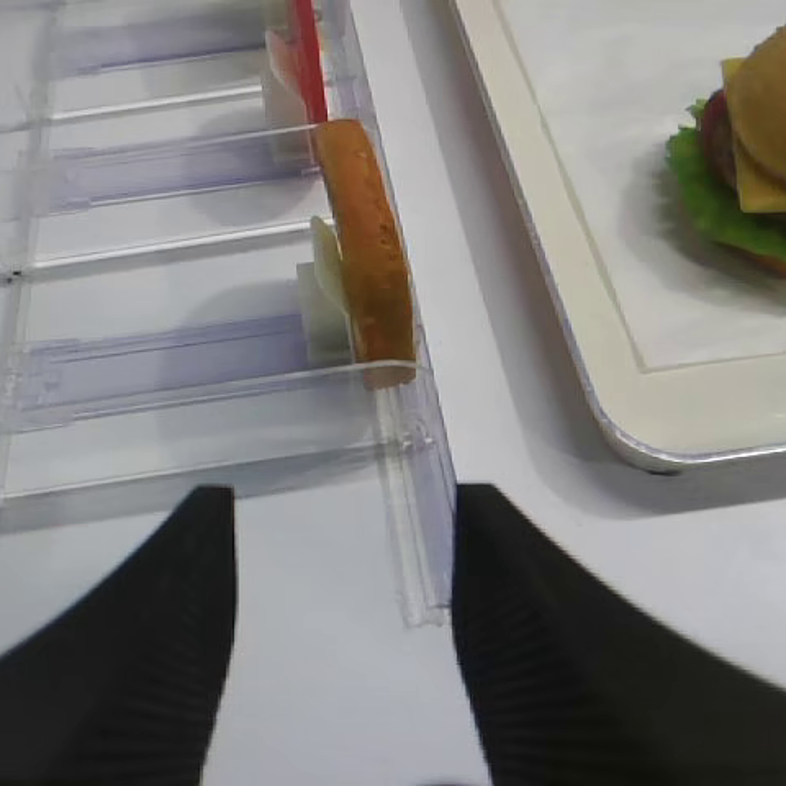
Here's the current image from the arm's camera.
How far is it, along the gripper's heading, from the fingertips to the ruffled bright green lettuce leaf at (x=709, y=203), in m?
0.26
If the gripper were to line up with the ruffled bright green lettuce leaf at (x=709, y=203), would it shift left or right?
right
